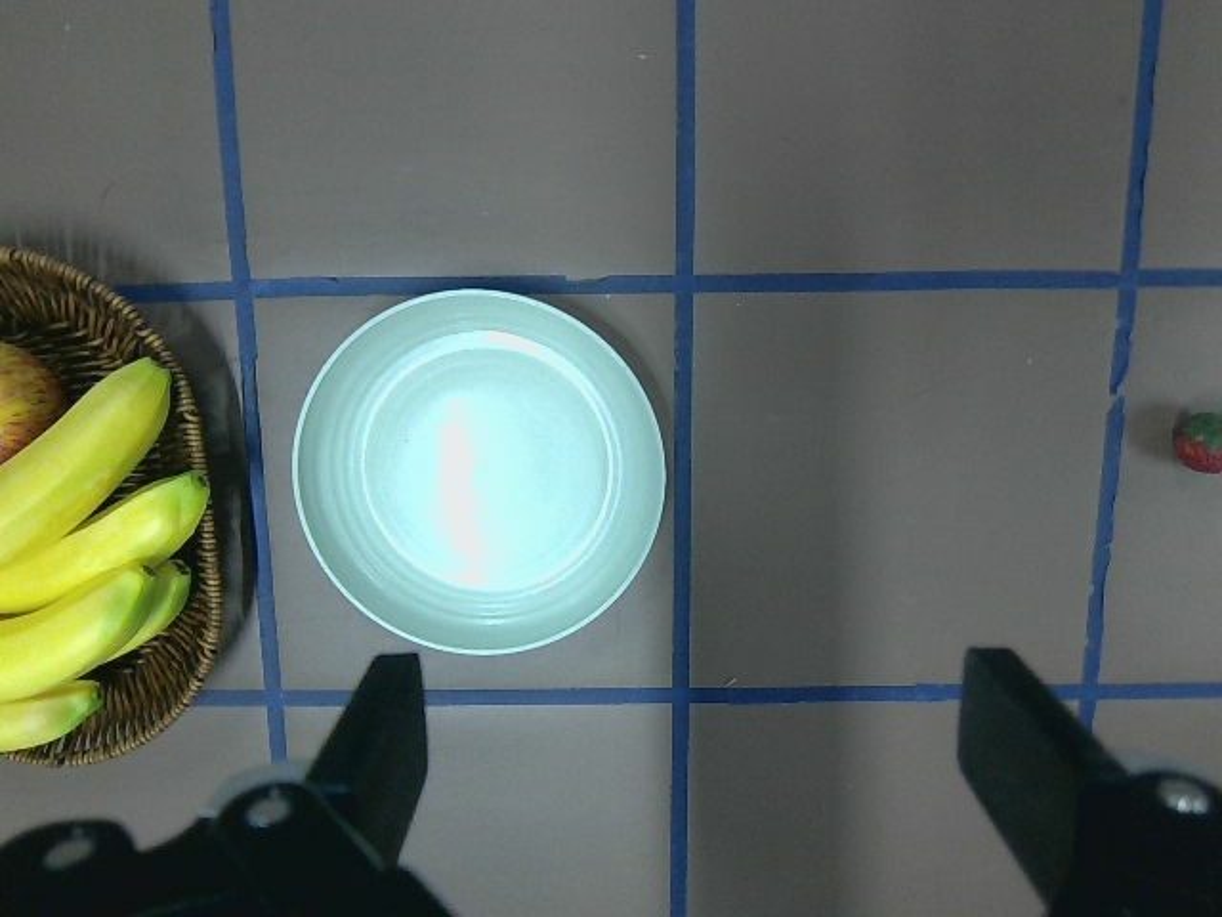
Prompt: Compute the depth of the plate at column 482, row 459 in camera coordinates. Answer in cm. Leave out the unit.
Response: 49.4

Prompt: Does a 9 centimeters opening suffice to grasp the plate at column 482, row 459 across its width? Yes or no?
Response: no

